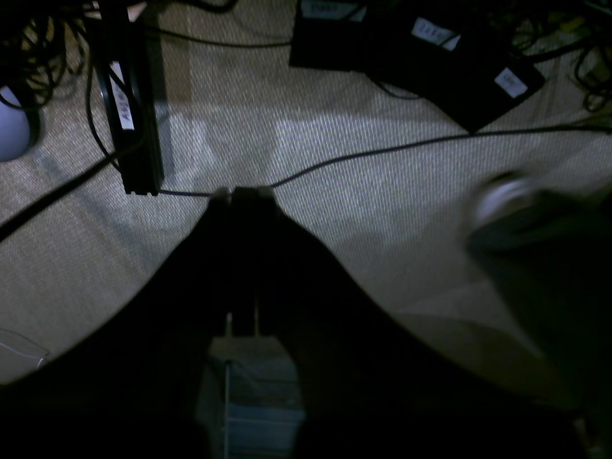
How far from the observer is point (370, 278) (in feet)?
2.796

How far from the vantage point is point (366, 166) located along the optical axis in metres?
0.647

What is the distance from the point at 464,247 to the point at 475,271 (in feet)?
0.331

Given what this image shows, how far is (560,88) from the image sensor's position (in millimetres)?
588

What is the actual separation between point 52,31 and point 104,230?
0.372 metres

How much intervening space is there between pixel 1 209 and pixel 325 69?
688 millimetres

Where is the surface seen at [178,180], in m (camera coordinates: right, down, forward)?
(-0.237, -0.091, 0.631)

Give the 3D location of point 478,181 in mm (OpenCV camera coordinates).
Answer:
(322, -91, 692)

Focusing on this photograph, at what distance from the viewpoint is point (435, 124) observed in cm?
60.8

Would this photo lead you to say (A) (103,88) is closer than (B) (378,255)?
Yes

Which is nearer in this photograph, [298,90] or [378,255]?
[298,90]

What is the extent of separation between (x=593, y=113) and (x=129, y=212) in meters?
0.841

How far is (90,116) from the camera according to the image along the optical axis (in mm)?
545

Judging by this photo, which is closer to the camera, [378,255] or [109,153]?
[109,153]

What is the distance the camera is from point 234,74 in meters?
0.519

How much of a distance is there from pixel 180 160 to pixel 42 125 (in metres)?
0.235

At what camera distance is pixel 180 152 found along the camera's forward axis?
0.594 meters

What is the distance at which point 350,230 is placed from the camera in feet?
2.447

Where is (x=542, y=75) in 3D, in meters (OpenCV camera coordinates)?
(0.335, -0.220, 0.529)

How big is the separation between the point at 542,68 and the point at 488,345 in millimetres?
819

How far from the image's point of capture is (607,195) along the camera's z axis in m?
0.743
